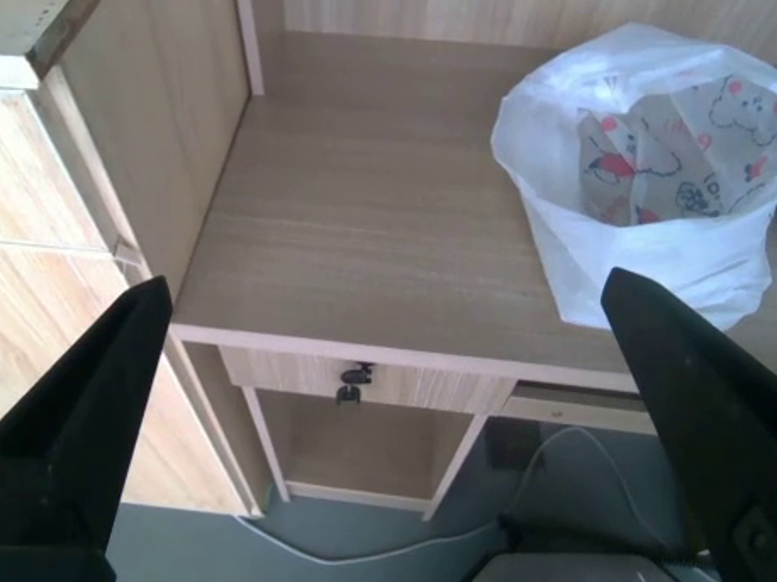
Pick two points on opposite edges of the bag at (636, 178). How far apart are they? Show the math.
Real span: about 25.5 cm
Edges: (495, 119), (765, 233)
Apparent span = sqrt((765 - 495)^2 + (233 - 119)^2) = 293 px
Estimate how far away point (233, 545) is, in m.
1.07
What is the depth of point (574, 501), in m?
1.10
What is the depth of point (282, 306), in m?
0.50
